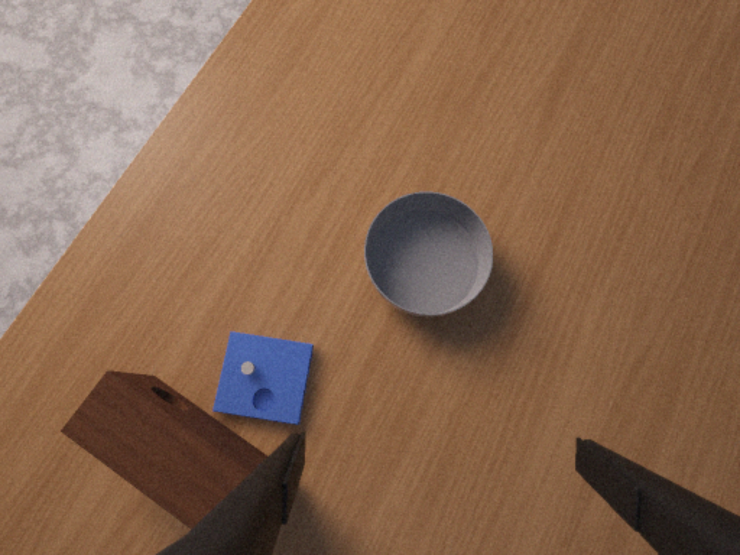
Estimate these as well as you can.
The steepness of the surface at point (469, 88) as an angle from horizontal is 0 degrees.
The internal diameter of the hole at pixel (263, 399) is 1.7 centimeters.
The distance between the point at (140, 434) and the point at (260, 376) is 9.2 centimeters.
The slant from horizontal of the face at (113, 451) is 0 degrees.
